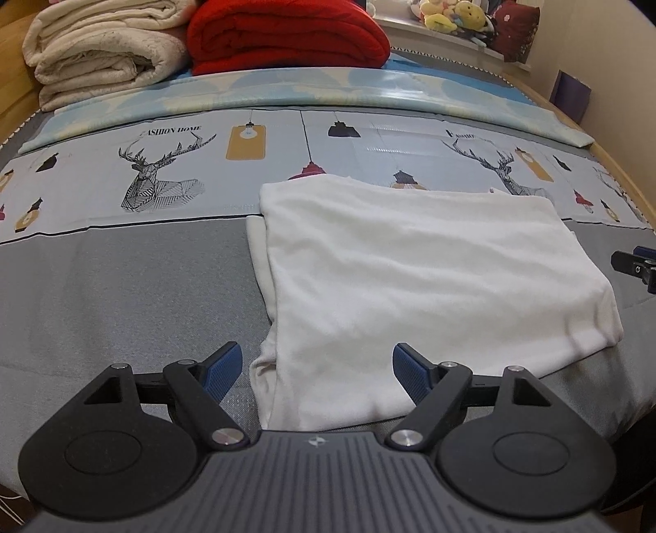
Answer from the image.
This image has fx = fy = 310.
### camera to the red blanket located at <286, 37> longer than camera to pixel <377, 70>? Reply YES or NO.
NO.

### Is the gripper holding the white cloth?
No

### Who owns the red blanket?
Can't tell from the photo

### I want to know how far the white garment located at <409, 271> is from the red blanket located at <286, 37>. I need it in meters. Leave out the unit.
0.739

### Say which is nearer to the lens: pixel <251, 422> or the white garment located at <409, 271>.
pixel <251, 422>

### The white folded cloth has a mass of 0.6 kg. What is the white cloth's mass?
0.6 kg

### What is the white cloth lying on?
A bed with a grey cover

